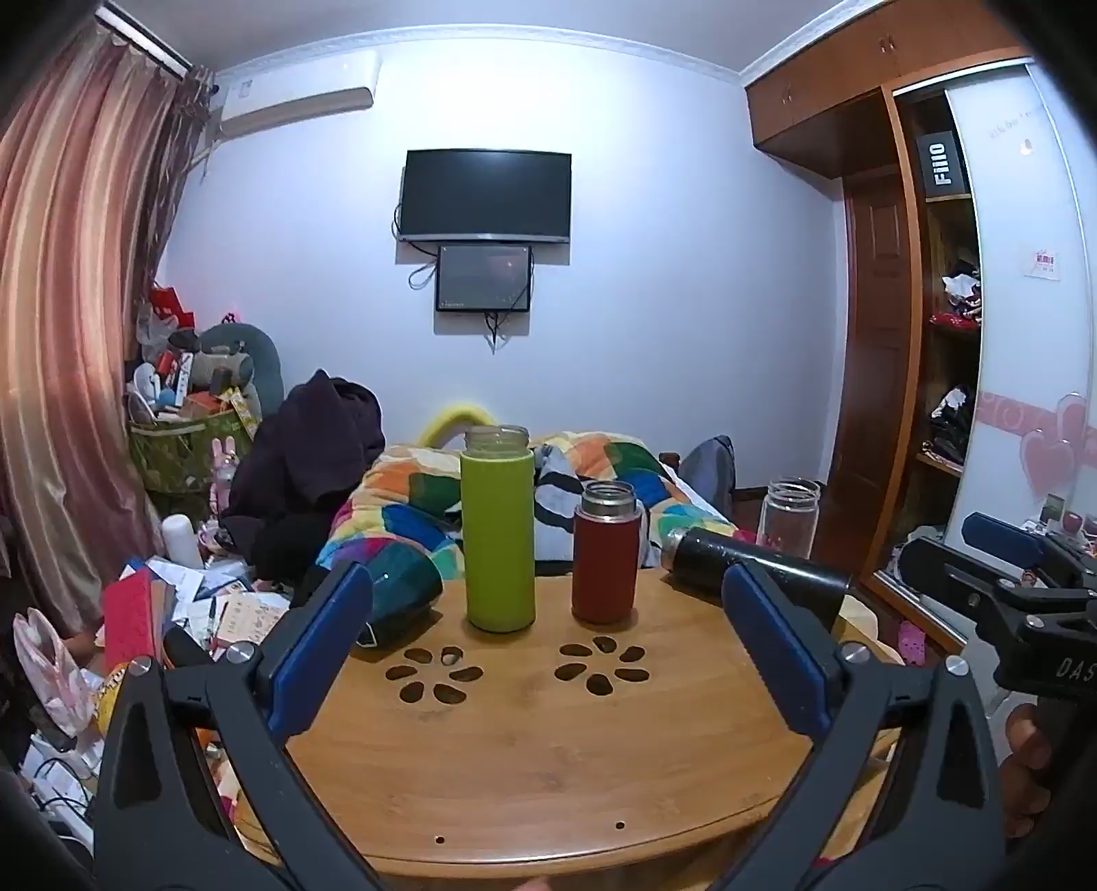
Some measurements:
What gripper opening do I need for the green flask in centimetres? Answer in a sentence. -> The green flask measures 5.9 centimeters across.
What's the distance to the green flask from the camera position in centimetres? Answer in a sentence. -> Seen from the camera, the green flask lies at a depth of 32.6 centimeters.
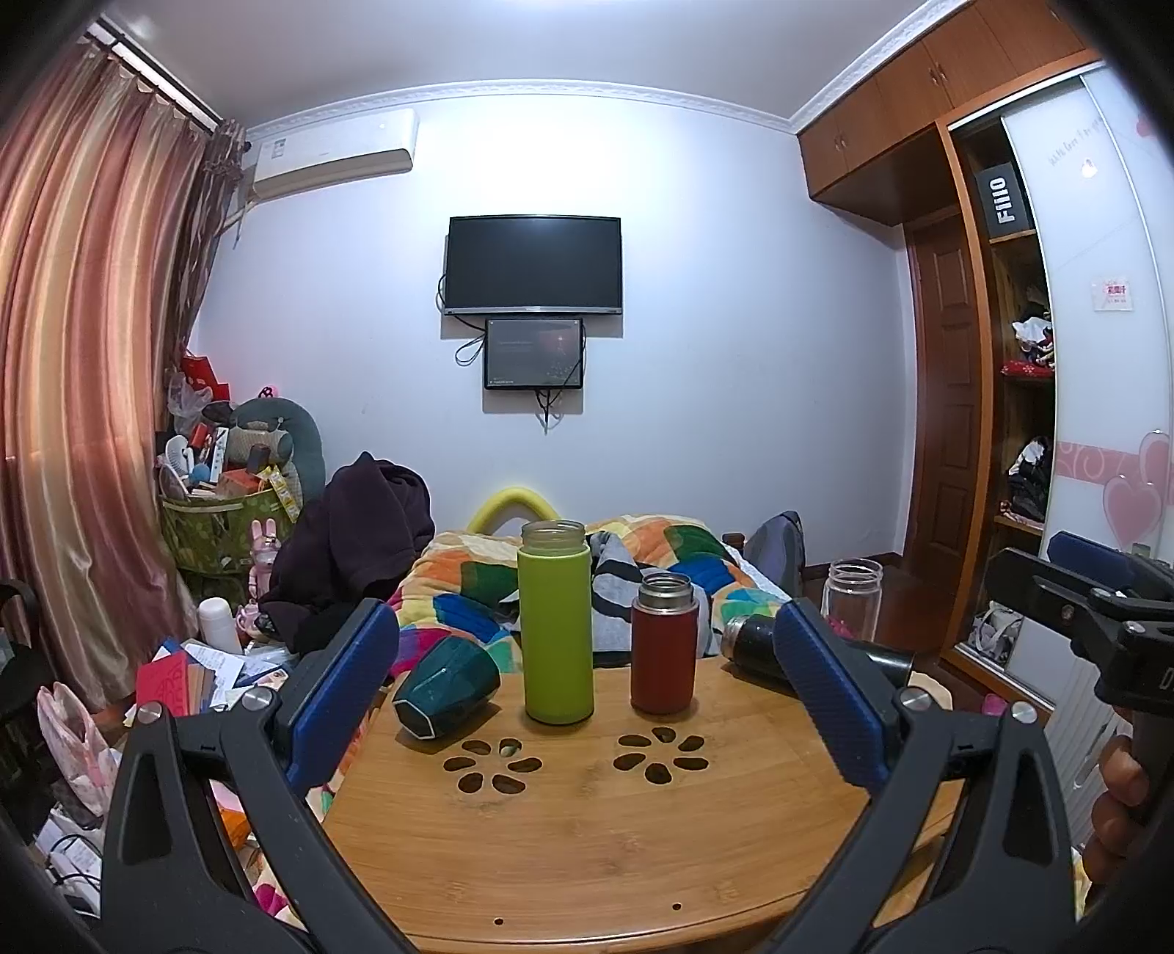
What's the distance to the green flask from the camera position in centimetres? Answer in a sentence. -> Seen from the camera, the green flask lies at a depth of 35.0 centimeters.
